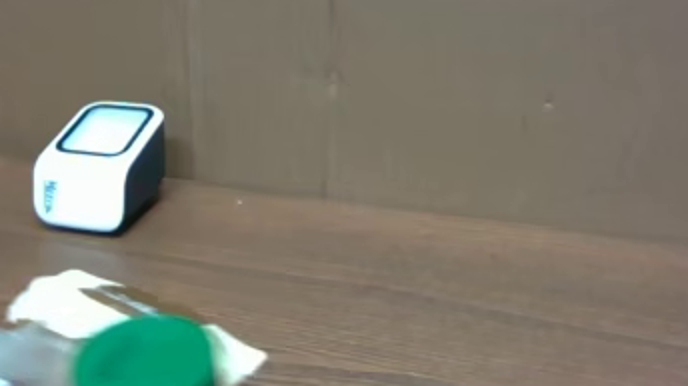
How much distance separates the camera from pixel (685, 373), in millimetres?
Roughly 427 millimetres
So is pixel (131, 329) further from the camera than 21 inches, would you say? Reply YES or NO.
NO
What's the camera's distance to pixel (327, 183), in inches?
Roughly 25.9 inches
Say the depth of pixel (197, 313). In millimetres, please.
Roughly 455 millimetres
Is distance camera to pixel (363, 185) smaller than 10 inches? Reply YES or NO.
NO
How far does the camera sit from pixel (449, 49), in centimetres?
Roughly 58.4 centimetres
